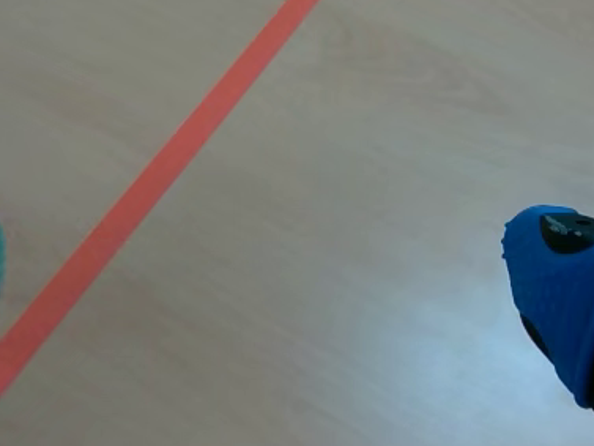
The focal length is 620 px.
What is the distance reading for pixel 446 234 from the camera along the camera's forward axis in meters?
0.355

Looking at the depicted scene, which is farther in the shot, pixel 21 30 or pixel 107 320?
pixel 21 30

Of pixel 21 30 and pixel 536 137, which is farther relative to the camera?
pixel 21 30

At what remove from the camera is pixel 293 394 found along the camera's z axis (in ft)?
1.021

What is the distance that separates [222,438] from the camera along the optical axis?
0.987ft

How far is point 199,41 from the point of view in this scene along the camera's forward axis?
1.410 ft

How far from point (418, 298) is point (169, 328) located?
134mm

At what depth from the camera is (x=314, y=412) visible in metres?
0.307

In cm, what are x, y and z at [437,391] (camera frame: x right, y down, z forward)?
(7.1, 8.5, 31.0)

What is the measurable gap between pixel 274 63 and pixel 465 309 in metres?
0.207

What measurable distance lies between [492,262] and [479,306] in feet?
0.095

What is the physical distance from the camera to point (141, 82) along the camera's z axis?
0.411 m

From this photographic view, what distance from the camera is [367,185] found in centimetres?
37.1

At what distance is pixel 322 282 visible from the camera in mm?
340

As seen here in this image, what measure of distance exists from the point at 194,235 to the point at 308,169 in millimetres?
80

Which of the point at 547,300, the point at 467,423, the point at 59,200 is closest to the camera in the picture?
the point at 547,300

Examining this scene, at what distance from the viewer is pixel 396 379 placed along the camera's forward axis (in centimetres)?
31.4

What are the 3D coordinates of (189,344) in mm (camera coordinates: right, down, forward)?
(-56, 63, 324)

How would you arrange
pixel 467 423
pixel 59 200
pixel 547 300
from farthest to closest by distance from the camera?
pixel 59 200 > pixel 467 423 > pixel 547 300

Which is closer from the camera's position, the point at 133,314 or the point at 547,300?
the point at 547,300

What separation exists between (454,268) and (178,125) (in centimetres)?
19.2

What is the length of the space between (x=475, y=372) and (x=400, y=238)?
8.4cm

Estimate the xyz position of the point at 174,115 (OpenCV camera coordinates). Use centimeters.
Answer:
(-7.9, -6.9, 39.8)
